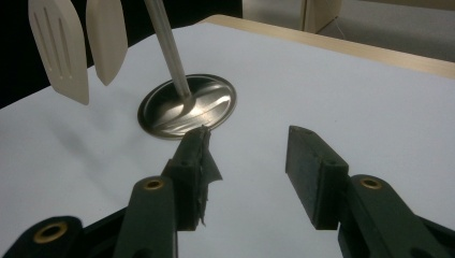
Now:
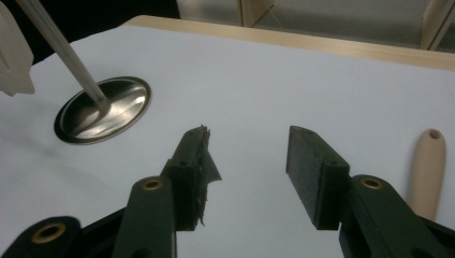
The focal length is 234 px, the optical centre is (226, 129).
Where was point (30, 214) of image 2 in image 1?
[115, 203]
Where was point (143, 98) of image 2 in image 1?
[228, 97]
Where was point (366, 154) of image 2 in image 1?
out of view
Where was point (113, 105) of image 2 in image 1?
[197, 101]
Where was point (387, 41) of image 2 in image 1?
out of view
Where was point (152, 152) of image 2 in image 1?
[242, 158]
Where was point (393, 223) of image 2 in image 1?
on the gripper
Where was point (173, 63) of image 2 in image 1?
[258, 65]
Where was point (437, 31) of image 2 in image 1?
out of view
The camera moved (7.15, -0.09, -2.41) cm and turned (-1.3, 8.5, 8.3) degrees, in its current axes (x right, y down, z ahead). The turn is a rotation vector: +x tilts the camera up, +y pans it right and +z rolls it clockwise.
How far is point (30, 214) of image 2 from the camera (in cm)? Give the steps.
Same point in image 1: (115, 203)
Lens distortion: small
Without the rotation = (115, 203) rotated by (1.3, -8.5, -8.3) degrees = (83, 222)
Shift in x = 83 − 30 = 53 px
Pixels from centre = 83 − 226 = -143 px
Depth = (focal length × move right − pixels from centre × move ahead) ÷ shift = (234 × 7.15 − (-143) × (-2.41)) ÷ 53 = (1673.1 − 344.63) ÷ 53 = 1328.47 ÷ 53 = 25.1 cm
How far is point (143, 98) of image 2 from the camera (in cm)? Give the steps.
Same point in image 1: (228, 97)
Lens distortion: small
Without the rotation = (228, 97) rotated by (1.3, -8.5, -8.3) degrees = (188, 94)
Shift in x = 188 − 143 = 45 px
Pixels from centre = 188 − 226 = -38 px
Depth = (focal length × move right − pixels from centre × move ahead) ÷ shift = (234 × 7.15 − (-38) × (-2.41)) ÷ 45 = (1673.1 − 91.58) ÷ 45 = 1581.52 ÷ 45 = 35.1 cm
